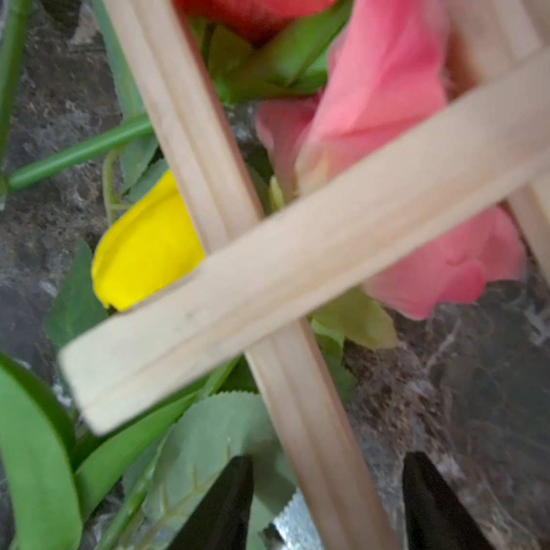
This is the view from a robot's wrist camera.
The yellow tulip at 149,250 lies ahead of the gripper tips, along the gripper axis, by 1.8 cm.
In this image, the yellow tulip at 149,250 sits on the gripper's left.
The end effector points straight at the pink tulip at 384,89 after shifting 1.1 cm right and 9.2 cm up.
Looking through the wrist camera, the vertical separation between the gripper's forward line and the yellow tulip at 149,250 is 5.9 cm up.
